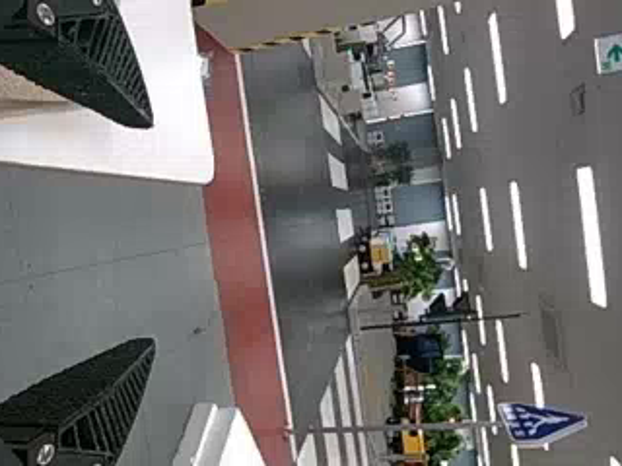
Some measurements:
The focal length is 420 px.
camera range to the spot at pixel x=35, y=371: 46.9 in
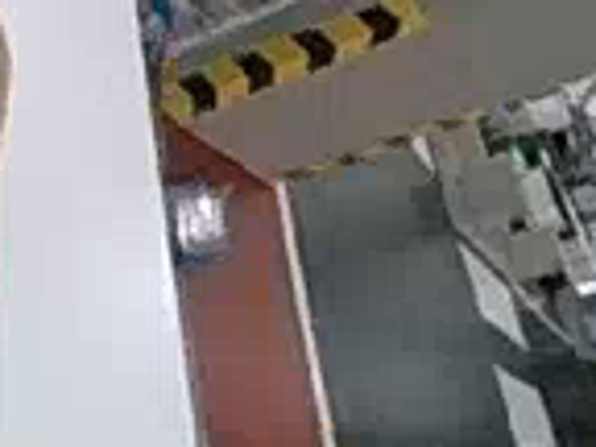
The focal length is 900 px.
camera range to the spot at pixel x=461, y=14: 96.5 in
